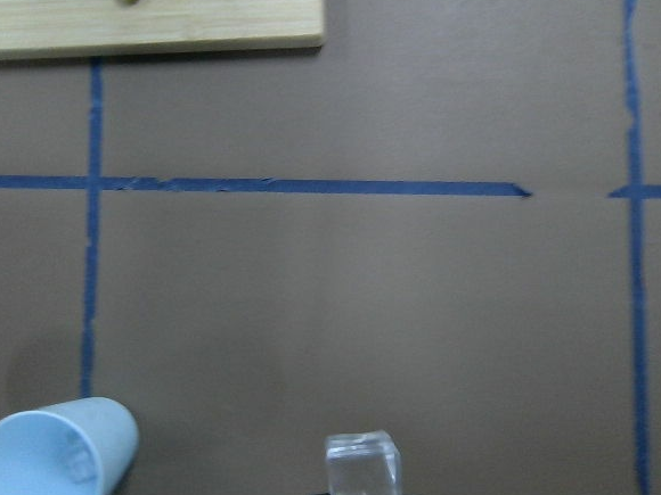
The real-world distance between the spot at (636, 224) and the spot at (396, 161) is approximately 177mm.
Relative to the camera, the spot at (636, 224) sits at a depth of 378mm.
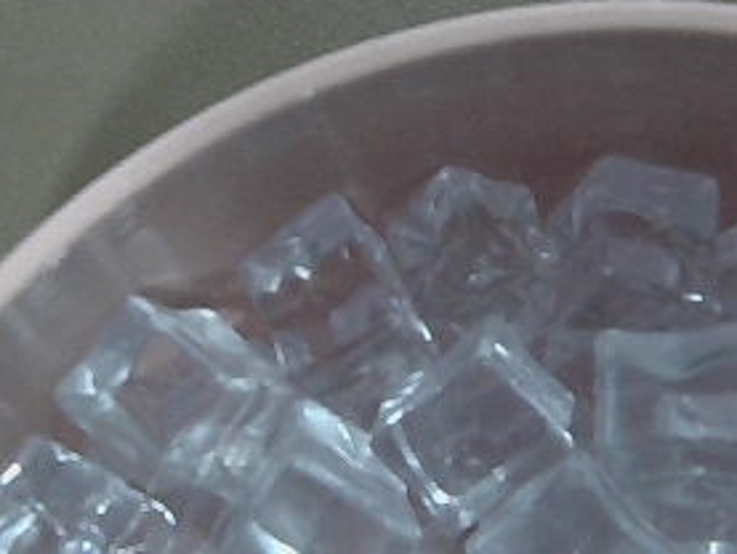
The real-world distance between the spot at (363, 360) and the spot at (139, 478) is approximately 38mm.
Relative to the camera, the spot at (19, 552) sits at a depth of 176mm.
